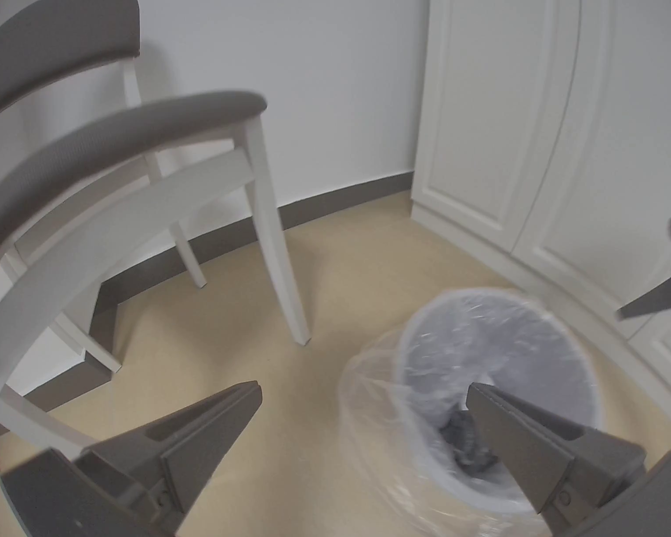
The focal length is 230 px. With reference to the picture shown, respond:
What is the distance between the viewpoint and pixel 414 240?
73.2 centimetres

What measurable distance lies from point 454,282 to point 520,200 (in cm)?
28.1

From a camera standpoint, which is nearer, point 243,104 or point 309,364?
point 243,104

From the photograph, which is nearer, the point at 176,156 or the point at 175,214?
the point at 175,214

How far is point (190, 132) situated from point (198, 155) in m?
0.52

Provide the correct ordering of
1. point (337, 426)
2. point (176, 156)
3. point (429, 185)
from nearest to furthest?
point (337, 426) → point (176, 156) → point (429, 185)

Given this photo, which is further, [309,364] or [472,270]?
[472,270]

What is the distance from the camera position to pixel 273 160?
65.6cm

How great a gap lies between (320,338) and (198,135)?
423mm

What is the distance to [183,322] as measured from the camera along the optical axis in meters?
0.53

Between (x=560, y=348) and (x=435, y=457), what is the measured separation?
20.2 centimetres

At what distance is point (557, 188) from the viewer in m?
0.35

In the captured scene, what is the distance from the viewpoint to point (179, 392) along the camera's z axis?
1.274ft

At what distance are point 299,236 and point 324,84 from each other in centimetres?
49.9

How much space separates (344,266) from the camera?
653 millimetres

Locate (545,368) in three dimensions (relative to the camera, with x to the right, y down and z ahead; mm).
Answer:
(252, 122, 191)

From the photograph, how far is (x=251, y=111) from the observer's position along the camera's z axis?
0.580ft

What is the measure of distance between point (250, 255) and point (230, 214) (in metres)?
0.14

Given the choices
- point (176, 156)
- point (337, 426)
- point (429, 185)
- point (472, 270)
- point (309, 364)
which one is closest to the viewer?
point (337, 426)

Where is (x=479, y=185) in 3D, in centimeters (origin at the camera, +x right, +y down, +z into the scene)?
(38.9, -23.4, 53.0)

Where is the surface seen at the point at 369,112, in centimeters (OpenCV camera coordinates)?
(10.9, -55.8, 71.4)

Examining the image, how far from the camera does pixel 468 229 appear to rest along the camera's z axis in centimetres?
62.6

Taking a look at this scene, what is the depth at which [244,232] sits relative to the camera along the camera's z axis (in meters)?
0.73
